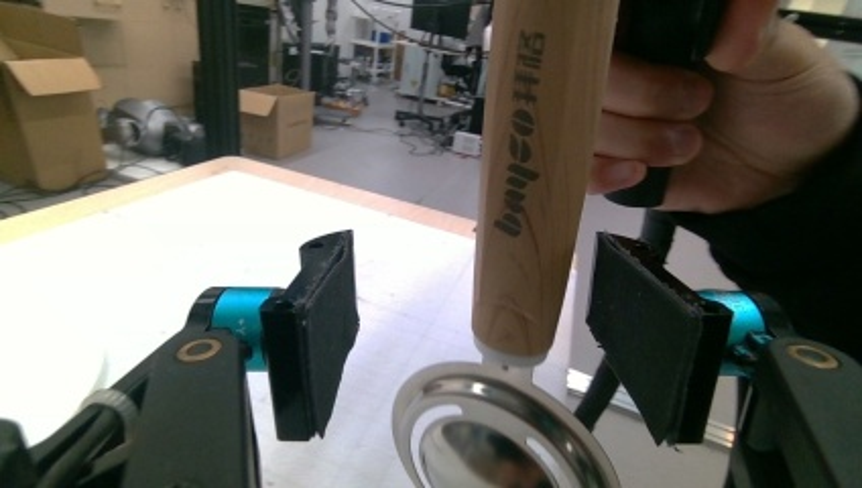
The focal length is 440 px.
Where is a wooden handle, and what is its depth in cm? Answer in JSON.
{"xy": [551, 43], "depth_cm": 7.7}
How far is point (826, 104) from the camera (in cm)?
16.0
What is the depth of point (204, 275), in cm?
40.2
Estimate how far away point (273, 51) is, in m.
3.545
